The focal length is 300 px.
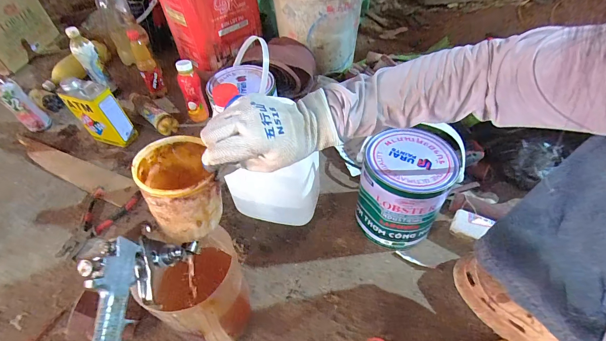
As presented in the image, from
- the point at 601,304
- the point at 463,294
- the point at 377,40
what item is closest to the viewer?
the point at 601,304

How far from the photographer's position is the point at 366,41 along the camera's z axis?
1.287 meters

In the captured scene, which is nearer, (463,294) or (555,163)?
(463,294)

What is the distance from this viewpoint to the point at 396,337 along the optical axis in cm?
51.4

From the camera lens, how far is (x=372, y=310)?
21.42 inches

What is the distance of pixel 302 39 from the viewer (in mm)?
946

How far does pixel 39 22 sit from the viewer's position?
50.07 inches

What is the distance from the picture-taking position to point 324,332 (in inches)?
20.73

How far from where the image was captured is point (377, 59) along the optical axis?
0.928 meters

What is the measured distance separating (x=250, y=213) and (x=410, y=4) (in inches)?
51.59

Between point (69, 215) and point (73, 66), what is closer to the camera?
point (69, 215)

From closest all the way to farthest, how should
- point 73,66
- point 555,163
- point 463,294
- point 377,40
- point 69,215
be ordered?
point 463,294, point 555,163, point 69,215, point 73,66, point 377,40

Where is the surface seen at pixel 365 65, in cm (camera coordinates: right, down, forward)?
(19.0, -32.1, 91.8)

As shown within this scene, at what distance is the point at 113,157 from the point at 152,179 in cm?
61.3

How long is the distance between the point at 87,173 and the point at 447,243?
90.7 centimetres

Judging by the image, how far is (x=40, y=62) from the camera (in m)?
1.241

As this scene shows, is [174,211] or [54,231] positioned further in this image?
[54,231]

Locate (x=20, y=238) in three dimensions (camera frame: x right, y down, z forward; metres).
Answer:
(-0.646, 0.154, 0.687)

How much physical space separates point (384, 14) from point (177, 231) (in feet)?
4.577

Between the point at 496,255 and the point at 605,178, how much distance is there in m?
0.225

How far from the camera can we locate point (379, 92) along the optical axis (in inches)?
12.74

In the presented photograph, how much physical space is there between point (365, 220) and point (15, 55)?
1466 millimetres

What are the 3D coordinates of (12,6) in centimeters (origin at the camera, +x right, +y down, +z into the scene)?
(-110.6, -62.4, 114.3)
